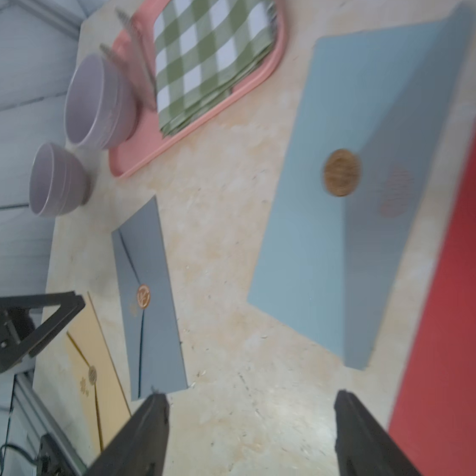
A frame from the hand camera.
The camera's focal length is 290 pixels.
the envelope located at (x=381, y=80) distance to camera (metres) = 0.204
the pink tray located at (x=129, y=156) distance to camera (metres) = 0.405
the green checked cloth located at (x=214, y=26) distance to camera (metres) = 0.299
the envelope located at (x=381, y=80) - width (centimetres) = 10.9
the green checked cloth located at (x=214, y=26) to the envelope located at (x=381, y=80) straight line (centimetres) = 19.2
